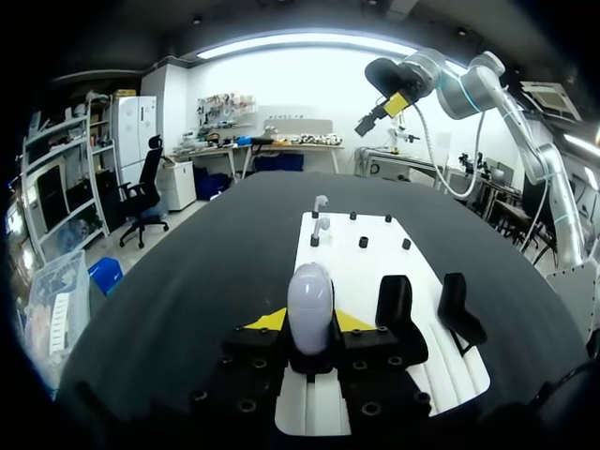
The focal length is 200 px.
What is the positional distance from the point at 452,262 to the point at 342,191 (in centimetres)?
31.0

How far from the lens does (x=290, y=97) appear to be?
2.48 metres

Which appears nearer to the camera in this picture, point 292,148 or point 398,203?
point 398,203

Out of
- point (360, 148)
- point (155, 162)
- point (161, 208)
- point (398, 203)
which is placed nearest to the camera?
point (398, 203)

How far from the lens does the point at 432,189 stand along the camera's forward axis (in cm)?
61.3

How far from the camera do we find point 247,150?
8.210 ft

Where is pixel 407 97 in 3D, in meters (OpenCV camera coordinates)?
(0.139, -0.207, 0.216)

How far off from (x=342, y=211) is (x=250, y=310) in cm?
25.5

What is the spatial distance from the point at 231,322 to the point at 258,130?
3209 millimetres

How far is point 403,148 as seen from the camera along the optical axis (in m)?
2.52

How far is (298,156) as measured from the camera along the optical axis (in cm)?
265.0

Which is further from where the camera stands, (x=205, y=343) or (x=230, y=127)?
(x=230, y=127)

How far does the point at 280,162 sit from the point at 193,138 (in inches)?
65.53

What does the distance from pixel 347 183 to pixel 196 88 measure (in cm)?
383.2

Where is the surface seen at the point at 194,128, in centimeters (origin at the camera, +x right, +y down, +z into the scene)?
(-215.7, -193.5, 271.3)

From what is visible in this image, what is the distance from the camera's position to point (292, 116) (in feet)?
8.56

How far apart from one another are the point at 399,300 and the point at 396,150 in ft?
8.66

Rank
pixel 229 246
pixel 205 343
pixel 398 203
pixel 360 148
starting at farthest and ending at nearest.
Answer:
pixel 360 148
pixel 398 203
pixel 229 246
pixel 205 343

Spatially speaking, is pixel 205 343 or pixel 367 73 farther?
pixel 367 73

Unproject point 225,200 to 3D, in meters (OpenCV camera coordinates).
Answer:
(-0.196, -0.079, 0.403)

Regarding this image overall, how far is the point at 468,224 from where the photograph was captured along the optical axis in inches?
13.95

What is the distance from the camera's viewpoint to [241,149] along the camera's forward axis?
2.59 m

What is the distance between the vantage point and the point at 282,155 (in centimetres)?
262.3
